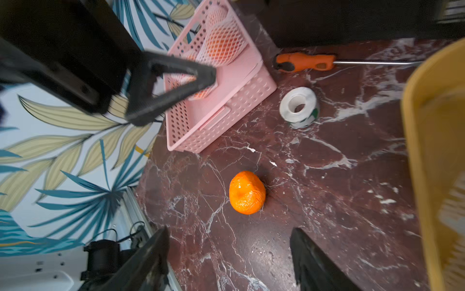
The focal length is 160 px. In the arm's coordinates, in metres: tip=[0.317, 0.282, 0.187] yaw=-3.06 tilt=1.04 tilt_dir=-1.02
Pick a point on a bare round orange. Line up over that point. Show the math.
Bare round orange: at (247, 192)
Spot straight below the gripper: (308, 227)
Gap right in the picture ≈ -0.071 m
Gap up in the picture ≈ 0.045 m
Picture right, in the arm's axes = (cos(yaw), sin(yaw)) = (cos(-3.06), sin(-3.06)) = (-0.997, -0.082)
Picture up, in the arm's axes = (-sin(yaw), cos(yaw)) = (0.082, -0.997)
Move = gap right * picture right + gap up * picture up = -0.071 * (-0.997, -0.082) + 0.045 * (0.082, -0.997) = (0.074, -0.039) m
Target = tip + move = (0.317, 0.282) + (0.074, -0.039) = (0.391, 0.243) m
Distance to move = sqrt(0.074^2 + (-0.039)^2) = 0.084 m
Already lined up (within 0.02 m)? 0.084 >= 0.02, so no
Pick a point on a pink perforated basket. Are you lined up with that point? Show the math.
Pink perforated basket: at (227, 114)
Spot straight below the gripper: (308, 227)
Gap right in the picture ≈ -0.101 m
Gap up in the picture ≈ 0.183 m
Picture right, in the arm's axes = (cos(yaw), sin(yaw)) = (cos(-3.06), sin(-3.06)) = (-0.997, -0.082)
Picture up, in the arm's axes = (-sin(yaw), cos(yaw)) = (0.082, -0.997)
Move = gap right * picture right + gap up * picture up = -0.101 * (-0.997, -0.082) + 0.183 * (0.082, -0.997) = (0.116, -0.174) m
Target = tip + move = (0.317, 0.282) + (0.116, -0.174) = (0.433, 0.108) m
Distance to move = sqrt(0.116^2 + (-0.174)^2) = 0.209 m
Lined up (within 0.02 m)? 0.209 >= 0.02, so no
